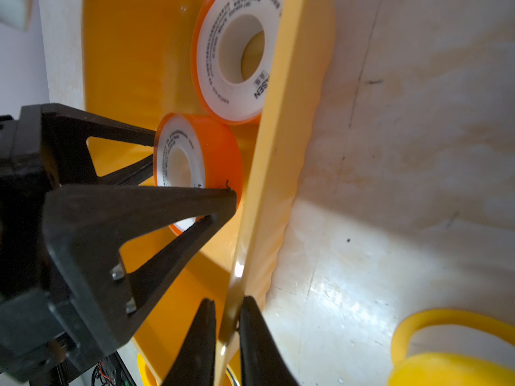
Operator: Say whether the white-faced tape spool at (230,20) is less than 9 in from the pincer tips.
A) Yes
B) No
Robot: A)
